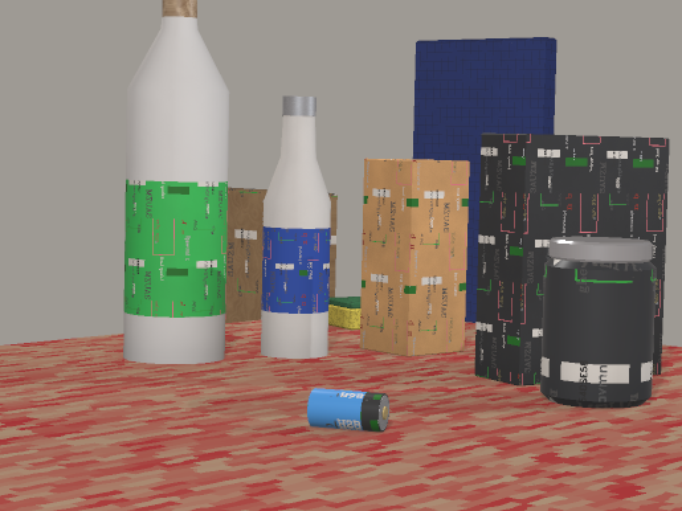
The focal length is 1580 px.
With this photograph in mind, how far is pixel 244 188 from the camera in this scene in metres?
2.903

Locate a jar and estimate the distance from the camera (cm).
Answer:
(597, 322), 115.5 cm

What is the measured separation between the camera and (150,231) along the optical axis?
4.409 feet

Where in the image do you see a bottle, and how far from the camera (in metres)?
[295, 242], 1.391 metres

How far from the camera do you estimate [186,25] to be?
1357 mm

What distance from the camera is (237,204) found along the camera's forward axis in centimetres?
288.6

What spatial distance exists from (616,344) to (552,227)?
5.83 inches

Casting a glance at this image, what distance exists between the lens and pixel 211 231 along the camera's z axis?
135.5cm

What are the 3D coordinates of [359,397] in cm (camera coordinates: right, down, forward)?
(1.2, 9.4, 104.9)

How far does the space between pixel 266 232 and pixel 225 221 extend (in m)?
0.046

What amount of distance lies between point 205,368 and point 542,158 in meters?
0.330

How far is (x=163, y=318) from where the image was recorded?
134.6 cm

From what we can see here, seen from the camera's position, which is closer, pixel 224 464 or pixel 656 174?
pixel 224 464

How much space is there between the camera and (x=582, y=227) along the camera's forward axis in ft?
4.220

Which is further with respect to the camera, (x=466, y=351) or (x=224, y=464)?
(x=466, y=351)

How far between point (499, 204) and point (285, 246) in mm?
212

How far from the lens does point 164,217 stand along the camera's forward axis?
1340mm

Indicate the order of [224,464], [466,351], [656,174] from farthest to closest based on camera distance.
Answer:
[466,351], [656,174], [224,464]

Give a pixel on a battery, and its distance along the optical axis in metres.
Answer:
(348,409), 1.047 metres

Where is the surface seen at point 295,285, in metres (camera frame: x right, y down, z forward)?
(-0.040, 0.026, 1.393)
